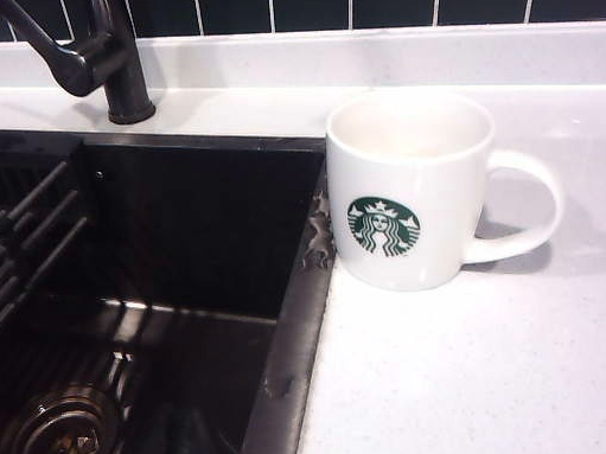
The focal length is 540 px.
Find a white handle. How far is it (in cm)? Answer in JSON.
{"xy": [483, 249], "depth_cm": 30.8}
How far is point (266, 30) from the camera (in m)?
0.55
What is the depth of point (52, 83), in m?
0.64
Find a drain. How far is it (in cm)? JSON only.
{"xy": [58, 441], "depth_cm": 51.7}
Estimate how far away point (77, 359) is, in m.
0.57
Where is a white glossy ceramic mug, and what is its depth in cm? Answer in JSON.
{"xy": [409, 186], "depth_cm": 26.7}
